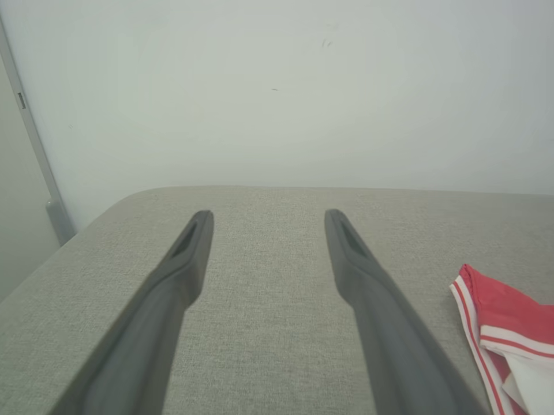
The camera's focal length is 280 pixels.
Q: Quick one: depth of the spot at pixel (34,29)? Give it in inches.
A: around 23.2 in
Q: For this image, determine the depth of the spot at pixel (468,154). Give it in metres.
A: around 0.646 m
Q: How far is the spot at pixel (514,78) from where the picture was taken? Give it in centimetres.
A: around 56.1 cm
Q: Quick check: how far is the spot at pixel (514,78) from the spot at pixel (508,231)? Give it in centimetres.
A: around 40.6 cm
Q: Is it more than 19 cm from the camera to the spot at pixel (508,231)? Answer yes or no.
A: yes
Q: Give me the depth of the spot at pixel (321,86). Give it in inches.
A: around 23.7 in
